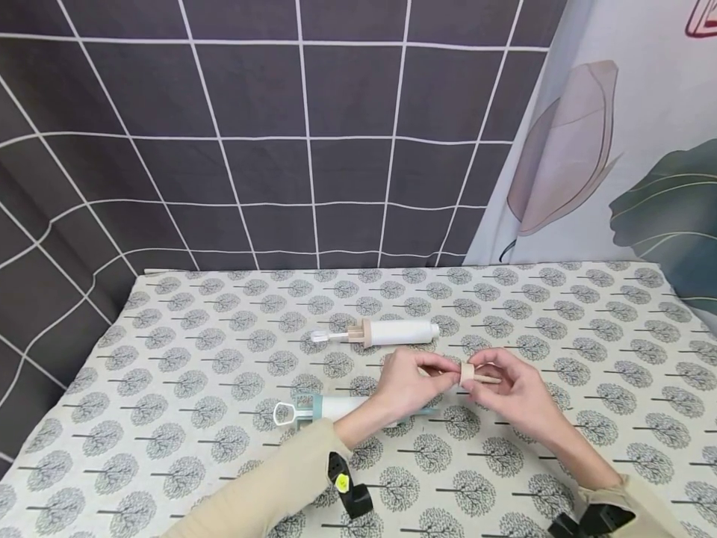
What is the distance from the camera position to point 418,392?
0.388m

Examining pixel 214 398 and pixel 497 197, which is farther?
pixel 497 197

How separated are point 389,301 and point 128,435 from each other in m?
0.449

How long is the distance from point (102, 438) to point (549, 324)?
698mm

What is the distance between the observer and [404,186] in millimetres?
584

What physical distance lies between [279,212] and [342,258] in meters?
0.164

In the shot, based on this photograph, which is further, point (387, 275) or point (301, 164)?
point (387, 275)

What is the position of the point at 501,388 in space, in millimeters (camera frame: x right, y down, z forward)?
(180, 167, 443)

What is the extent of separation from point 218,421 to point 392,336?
0.283 metres

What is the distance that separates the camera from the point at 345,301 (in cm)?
65.0

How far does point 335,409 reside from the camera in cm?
48.4

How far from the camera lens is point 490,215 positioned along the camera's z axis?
0.627 meters

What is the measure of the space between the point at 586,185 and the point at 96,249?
83.2cm

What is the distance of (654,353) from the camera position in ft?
1.819

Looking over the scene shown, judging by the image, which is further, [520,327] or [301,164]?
[520,327]

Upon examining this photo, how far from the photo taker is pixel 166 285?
2.227ft

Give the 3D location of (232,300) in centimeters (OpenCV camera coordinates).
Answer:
(-23.4, 6.5, 65.2)

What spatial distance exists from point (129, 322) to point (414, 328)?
0.495 meters

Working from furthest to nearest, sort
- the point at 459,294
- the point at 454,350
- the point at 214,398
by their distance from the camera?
the point at 459,294 → the point at 454,350 → the point at 214,398

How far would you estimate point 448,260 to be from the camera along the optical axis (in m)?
0.713

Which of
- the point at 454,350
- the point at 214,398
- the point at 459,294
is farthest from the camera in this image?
the point at 459,294

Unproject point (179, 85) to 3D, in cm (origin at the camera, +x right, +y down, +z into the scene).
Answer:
(-22.6, -25.8, 44.1)

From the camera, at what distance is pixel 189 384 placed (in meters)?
0.530
